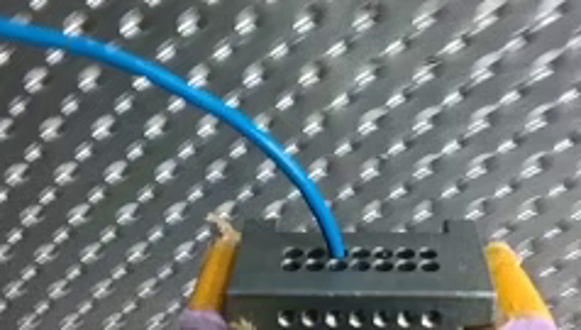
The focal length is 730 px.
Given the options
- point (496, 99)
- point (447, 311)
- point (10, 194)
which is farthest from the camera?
point (10, 194)

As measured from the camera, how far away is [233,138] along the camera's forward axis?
0.278 meters

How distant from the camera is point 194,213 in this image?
30.1 centimetres

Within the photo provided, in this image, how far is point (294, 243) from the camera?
124 mm

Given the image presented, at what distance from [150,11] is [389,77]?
0.278 feet

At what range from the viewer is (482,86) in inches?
9.93

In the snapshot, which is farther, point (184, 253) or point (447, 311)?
point (184, 253)

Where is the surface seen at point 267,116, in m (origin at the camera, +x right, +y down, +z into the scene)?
(-0.008, -0.018, 0.270)

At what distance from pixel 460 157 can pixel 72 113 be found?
145 mm

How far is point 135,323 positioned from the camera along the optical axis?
34.0 cm

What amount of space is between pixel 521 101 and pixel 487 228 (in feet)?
0.190

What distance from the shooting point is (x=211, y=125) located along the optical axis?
278 millimetres

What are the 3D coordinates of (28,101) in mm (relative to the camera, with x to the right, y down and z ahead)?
(-98, -24, 285)

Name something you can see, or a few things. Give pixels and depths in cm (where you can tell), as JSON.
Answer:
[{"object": "connector", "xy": [362, 297], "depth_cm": 11.1}, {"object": "blue cable", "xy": [135, 67]}]

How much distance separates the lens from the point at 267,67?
0.260 m

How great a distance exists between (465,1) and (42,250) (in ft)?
0.673

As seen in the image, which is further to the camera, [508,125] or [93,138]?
[93,138]

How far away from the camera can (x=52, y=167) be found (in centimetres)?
29.7
